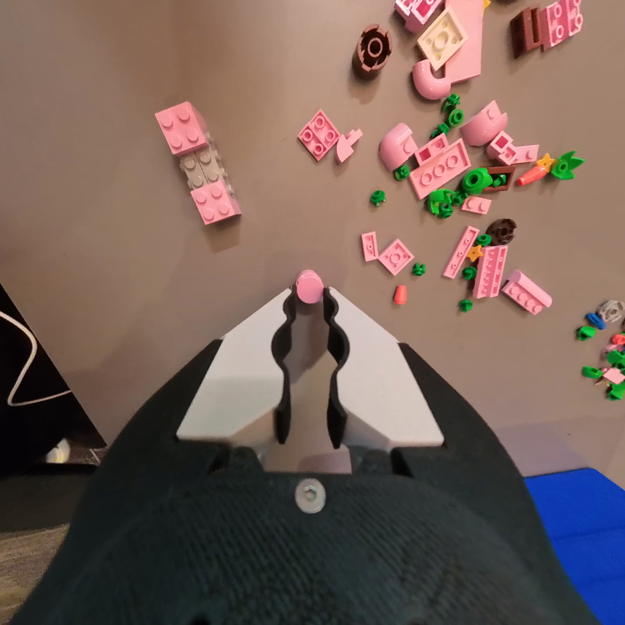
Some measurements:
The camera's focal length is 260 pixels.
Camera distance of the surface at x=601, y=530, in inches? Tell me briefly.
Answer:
Seen from the camera, the surface at x=601, y=530 lies at a depth of 7.9 inches.
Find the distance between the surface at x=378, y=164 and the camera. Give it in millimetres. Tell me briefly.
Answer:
From where the picture was taken, the surface at x=378, y=164 is about 147 millimetres away.
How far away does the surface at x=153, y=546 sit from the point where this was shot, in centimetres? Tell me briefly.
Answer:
Relative to the camera, the surface at x=153, y=546 sits at a depth of 4.3 centimetres.
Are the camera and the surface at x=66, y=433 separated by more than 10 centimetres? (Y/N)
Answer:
Y.
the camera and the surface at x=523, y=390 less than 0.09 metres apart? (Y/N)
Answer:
N.
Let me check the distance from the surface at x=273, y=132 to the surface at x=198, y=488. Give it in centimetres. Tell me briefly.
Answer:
As the crow flies, the surface at x=273, y=132 to the surface at x=198, y=488 is 15.4 centimetres.
